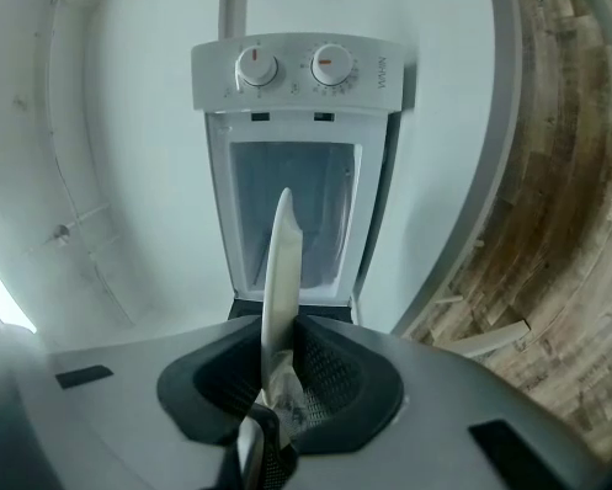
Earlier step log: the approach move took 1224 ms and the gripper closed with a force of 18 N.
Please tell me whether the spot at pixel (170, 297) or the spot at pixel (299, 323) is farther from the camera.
spot at pixel (170, 297)

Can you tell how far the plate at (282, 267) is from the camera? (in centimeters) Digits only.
9.9

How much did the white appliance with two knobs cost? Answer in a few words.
Can't tell from the photo.

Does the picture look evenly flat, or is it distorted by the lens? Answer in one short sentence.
It is distorted by a wide-angle lens, with surfaces curving towards the edges.

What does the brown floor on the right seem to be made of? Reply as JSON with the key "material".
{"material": "wood or wood-look planks"}

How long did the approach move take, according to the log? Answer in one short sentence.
The approach move took 1224 ms.

